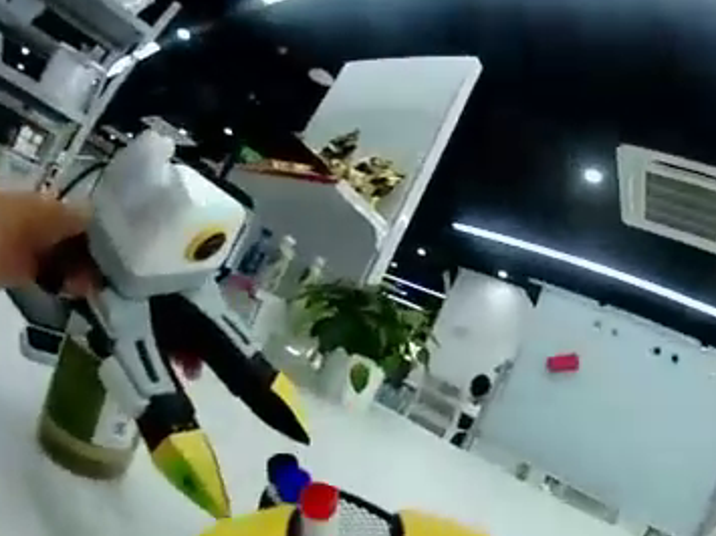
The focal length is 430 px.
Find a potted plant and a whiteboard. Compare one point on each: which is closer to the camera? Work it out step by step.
Potted plant: pixel (372, 339), depth ≈ 98.6 cm
Whiteboard: pixel (640, 428), depth ≈ 109.4 cm
Comparison: 98.6 < 109.4
Answer: potted plant
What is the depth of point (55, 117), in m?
1.676
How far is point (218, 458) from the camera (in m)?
0.401
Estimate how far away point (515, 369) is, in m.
1.389
